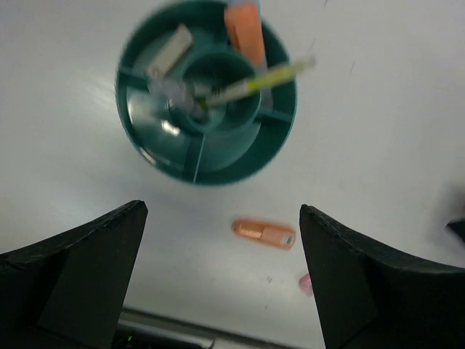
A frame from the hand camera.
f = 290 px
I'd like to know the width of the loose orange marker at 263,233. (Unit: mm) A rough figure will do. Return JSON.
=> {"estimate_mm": 29}
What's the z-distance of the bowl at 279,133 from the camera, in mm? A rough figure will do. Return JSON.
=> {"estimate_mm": 269}
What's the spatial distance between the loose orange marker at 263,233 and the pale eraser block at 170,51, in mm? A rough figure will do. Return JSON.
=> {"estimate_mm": 231}
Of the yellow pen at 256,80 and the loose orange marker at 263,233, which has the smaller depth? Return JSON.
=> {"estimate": "yellow pen"}
